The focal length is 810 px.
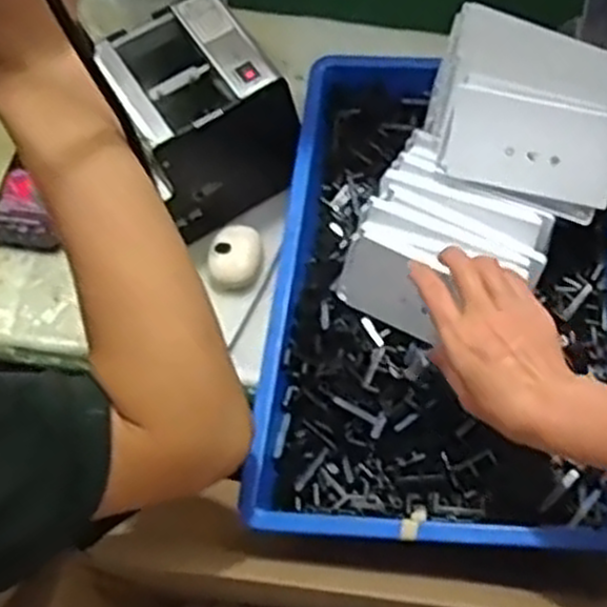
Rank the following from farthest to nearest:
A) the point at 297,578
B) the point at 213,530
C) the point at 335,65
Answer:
1. the point at 335,65
2. the point at 213,530
3. the point at 297,578

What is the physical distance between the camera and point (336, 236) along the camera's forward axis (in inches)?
28.98

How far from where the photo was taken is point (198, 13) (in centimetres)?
72.4

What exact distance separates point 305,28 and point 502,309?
46.8 cm

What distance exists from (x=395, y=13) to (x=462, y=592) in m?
0.653

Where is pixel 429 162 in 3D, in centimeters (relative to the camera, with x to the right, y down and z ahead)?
(10.6, -11.7, 67.1)

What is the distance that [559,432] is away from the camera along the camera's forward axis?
0.478m

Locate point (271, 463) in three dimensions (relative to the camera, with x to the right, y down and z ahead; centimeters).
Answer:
(-2.2, 12.2, 63.2)

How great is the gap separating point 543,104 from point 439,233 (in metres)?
0.129

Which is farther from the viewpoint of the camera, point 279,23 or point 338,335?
point 279,23

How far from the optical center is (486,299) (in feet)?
1.795

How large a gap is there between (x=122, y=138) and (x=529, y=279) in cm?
31.1

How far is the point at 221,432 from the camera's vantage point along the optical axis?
51.2 centimetres

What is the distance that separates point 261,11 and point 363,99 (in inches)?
9.02

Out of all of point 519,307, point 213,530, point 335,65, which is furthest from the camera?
point 335,65

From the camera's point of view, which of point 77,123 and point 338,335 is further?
point 338,335

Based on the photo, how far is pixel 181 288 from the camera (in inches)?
20.54

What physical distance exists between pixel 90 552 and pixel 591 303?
17.08 inches

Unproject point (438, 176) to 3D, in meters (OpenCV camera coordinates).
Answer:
(0.111, -0.105, 0.662)

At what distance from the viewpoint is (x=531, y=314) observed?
0.537 metres

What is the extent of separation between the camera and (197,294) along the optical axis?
536mm

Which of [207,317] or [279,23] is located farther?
[279,23]

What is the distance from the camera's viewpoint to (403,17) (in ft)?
3.095
